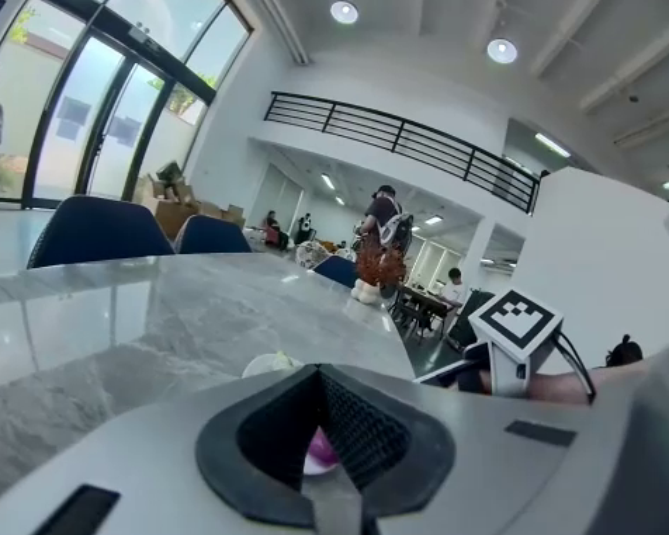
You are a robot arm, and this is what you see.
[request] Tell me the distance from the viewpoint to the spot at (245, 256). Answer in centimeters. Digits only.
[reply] 83
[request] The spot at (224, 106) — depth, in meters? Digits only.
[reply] 3.00
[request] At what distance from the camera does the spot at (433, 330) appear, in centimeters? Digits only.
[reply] 352
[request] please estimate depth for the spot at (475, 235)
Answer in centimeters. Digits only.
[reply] 366
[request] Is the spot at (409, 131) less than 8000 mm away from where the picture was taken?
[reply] Yep.
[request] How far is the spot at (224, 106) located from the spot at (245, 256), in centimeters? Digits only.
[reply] 398
